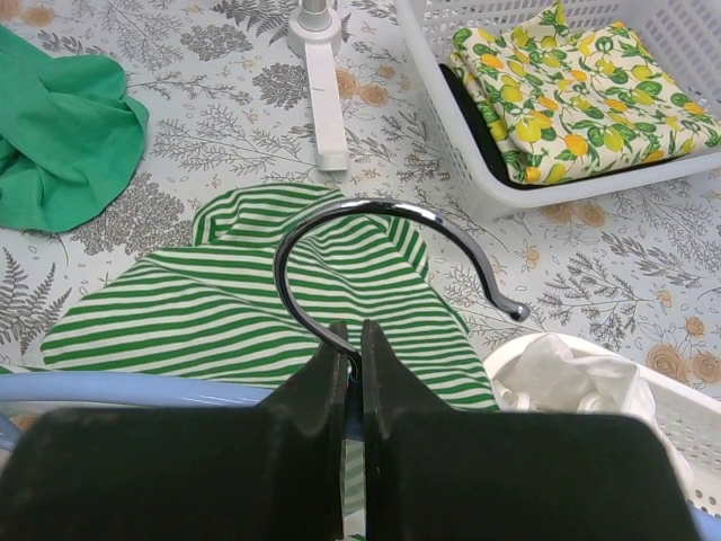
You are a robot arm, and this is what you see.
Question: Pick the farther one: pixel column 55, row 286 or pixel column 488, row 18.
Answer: pixel column 488, row 18

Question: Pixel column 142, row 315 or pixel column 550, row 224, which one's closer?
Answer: pixel column 142, row 315

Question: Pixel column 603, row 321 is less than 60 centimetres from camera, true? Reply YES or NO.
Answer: YES

